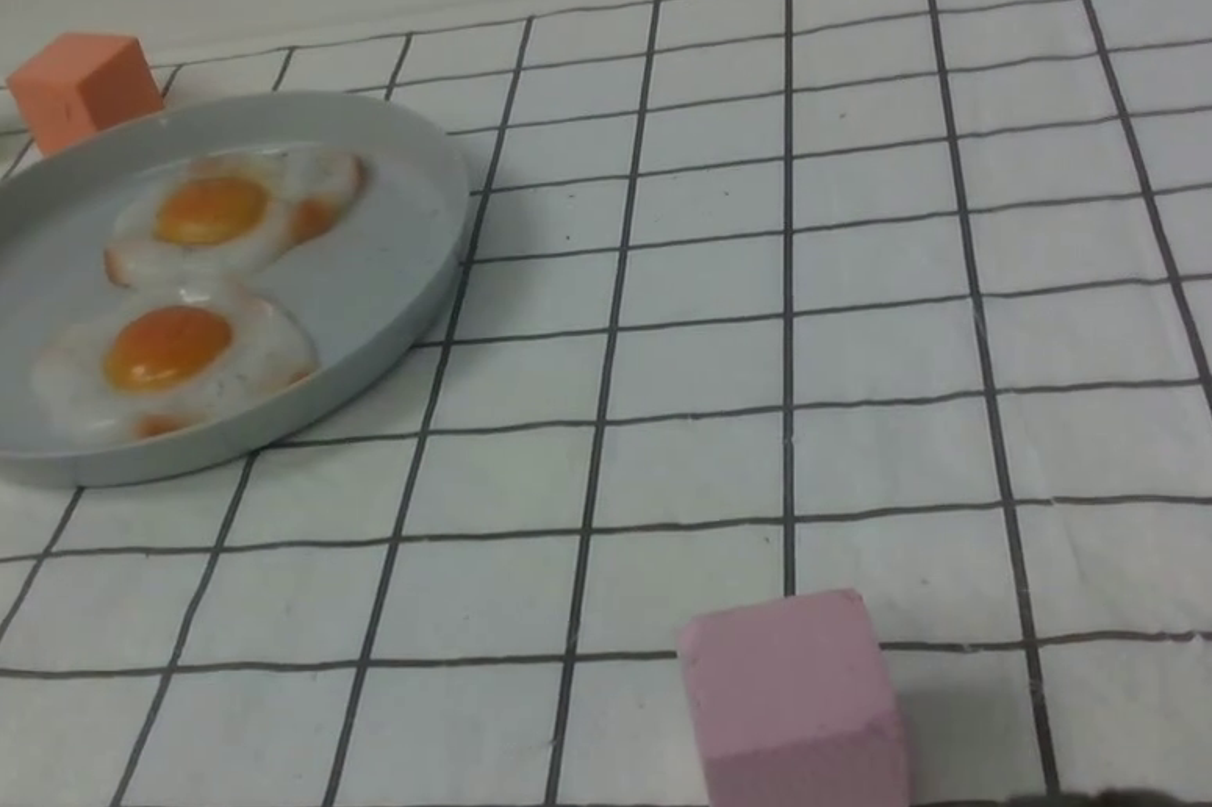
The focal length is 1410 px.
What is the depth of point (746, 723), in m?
0.247
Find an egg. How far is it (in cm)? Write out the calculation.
Position in the image: (171, 363)
Edge pixels: (36, 399), (292, 320)
Apparent size = sqrt((292 - 36)^2 + (399 - 320)^2) = 268 px
True size: about 7.7 cm
Distance from the camera = focal length * true size / apparent size = 1410 * 7.7 / 268 = 40.5 cm
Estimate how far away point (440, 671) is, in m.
0.316
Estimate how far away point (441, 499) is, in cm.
35.6
